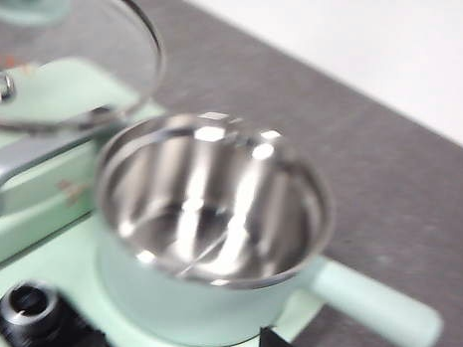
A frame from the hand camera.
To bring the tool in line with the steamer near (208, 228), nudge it right.
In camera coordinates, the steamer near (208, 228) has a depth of 37 centimetres.
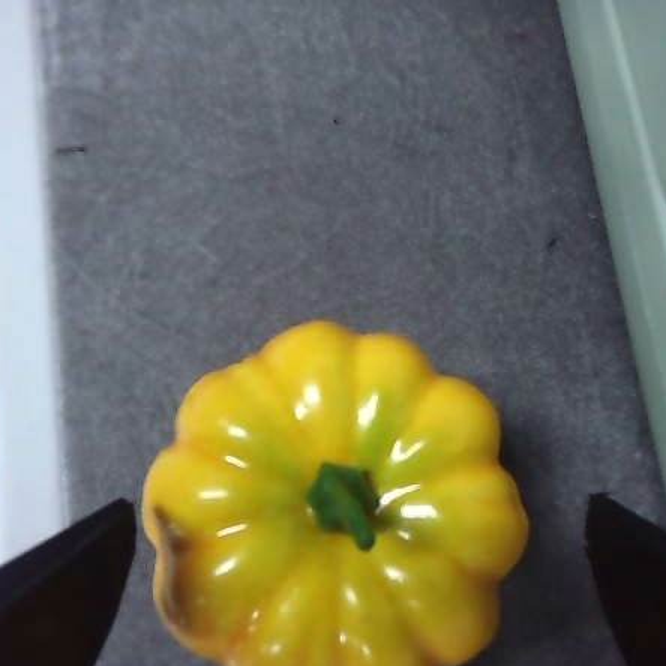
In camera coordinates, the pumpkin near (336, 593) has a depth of 11 centimetres.
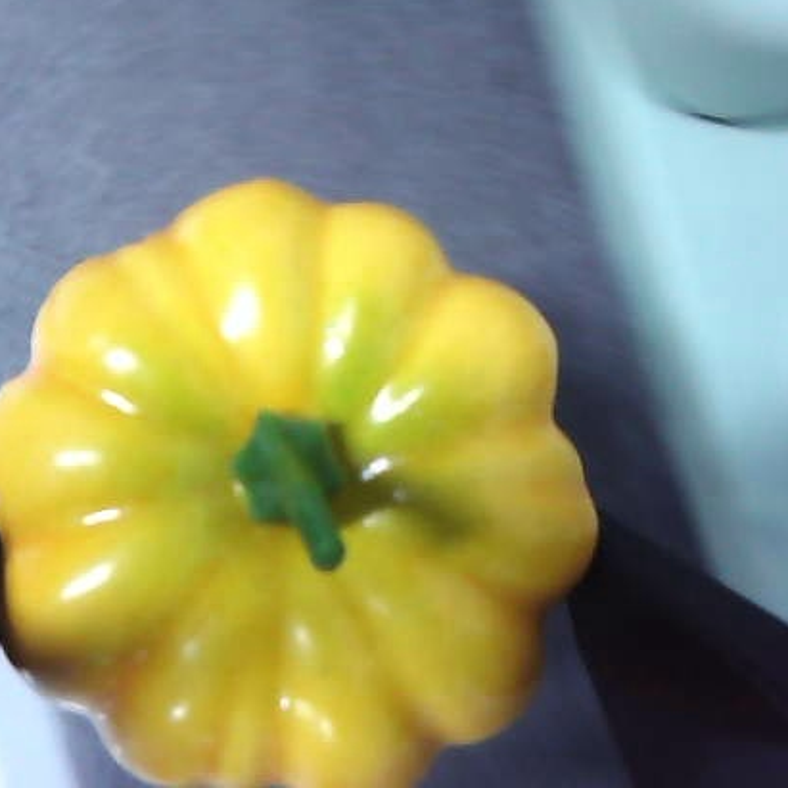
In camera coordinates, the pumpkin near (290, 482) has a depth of 8 centimetres.
